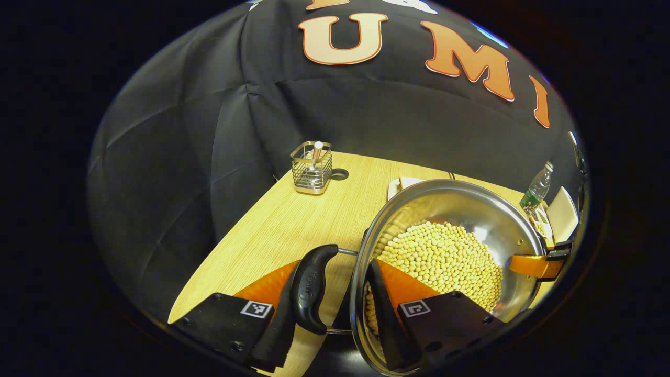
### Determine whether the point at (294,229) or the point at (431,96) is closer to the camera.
the point at (294,229)

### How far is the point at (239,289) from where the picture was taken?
196 mm

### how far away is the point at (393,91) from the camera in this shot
430 mm

